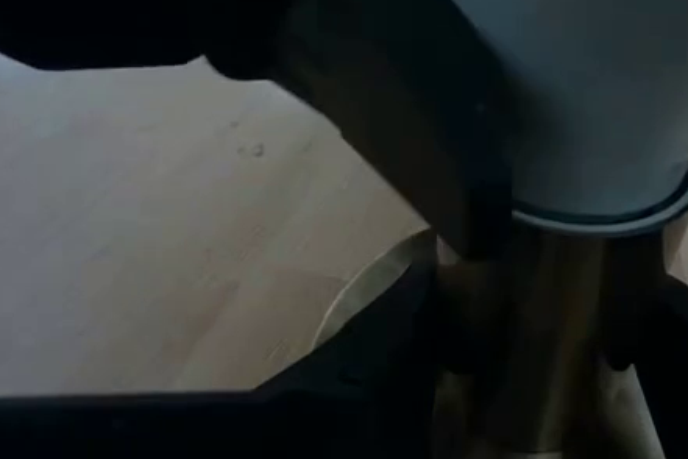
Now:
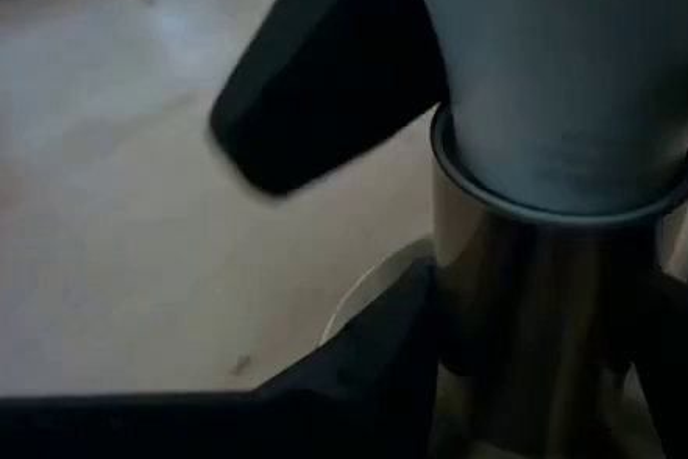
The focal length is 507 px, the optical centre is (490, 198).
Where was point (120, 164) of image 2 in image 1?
out of view
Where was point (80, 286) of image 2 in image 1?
out of view
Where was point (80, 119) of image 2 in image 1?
out of view
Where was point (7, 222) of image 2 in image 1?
out of view
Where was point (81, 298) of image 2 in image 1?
out of view
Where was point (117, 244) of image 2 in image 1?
out of view
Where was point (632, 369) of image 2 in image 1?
on the gripper
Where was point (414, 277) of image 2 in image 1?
on the gripper
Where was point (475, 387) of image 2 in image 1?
on the gripper
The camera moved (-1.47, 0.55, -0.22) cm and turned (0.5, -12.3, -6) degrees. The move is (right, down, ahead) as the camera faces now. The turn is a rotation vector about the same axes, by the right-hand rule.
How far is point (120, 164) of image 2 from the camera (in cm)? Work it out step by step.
Same point in image 1: out of view, so can't triangulate
Estimated depth ≈ 19.2 cm
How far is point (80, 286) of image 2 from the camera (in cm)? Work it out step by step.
Same point in image 1: out of view, so can't triangulate
Estimated depth ≈ 15.1 cm
